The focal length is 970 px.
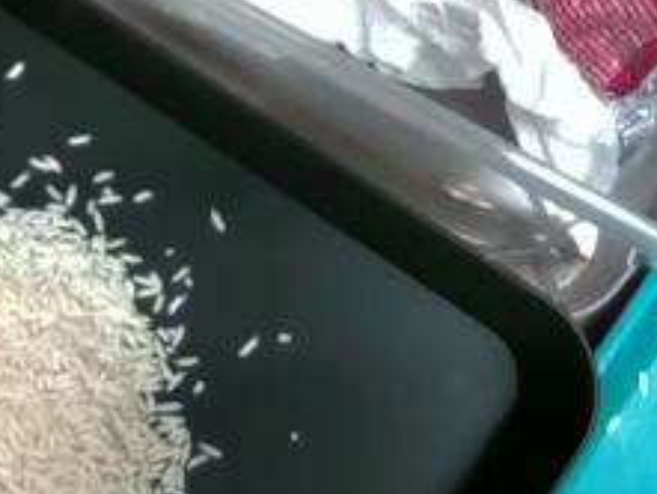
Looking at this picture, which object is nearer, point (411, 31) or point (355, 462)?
point (411, 31)

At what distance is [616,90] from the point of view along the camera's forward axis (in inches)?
8.64

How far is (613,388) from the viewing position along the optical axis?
0.873ft

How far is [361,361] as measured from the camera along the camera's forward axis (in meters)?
0.271

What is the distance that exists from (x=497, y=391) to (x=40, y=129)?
14.9 centimetres

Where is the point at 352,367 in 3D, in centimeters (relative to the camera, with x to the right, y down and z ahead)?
(0.6, 3.3, 27.1)

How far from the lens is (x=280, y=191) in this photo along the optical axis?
0.899ft

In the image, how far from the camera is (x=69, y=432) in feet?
0.875

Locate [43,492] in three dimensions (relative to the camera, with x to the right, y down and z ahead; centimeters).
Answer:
(-8.0, 6.9, 26.5)

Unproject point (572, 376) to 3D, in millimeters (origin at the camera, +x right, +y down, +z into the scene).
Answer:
(59, 31, 242)

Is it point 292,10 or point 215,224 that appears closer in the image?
point 292,10

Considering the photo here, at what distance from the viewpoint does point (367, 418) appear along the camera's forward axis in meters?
0.270

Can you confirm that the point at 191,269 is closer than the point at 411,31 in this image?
No

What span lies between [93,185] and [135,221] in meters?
0.016

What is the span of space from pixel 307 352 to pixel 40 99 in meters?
0.106

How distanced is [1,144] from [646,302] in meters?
0.184

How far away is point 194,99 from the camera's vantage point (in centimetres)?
26.1

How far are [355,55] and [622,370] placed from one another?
11.0cm

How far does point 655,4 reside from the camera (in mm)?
219

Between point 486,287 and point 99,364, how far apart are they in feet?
0.355

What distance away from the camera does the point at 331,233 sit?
27.3 cm
